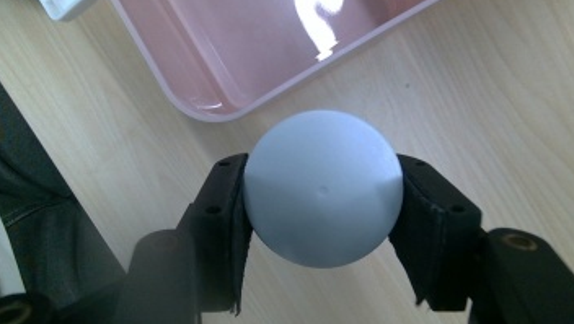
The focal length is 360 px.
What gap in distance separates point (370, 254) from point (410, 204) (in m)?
0.229

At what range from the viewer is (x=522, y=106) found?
283 millimetres

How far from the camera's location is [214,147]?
0.287 metres

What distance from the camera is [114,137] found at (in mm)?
286

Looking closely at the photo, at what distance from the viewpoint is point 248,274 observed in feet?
0.986

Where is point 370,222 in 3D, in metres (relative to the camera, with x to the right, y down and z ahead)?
(0.020, 0.014, 0.085)

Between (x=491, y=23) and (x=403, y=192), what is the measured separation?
0.841 feet

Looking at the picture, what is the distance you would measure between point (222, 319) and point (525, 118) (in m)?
0.304

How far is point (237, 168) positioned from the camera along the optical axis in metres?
0.094

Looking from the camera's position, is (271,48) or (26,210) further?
(26,210)

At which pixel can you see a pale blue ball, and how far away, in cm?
(322, 188), 8.5 cm

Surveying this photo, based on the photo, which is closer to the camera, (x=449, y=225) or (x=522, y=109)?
(x=449, y=225)

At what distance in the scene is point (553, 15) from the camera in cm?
27.5

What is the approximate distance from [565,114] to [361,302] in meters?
0.227

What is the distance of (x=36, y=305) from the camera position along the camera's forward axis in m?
0.055

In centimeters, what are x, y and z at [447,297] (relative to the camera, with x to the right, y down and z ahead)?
(3.4, 2.9, 7.6)

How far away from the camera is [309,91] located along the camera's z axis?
283 mm

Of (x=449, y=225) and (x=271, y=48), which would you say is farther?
(x=271, y=48)
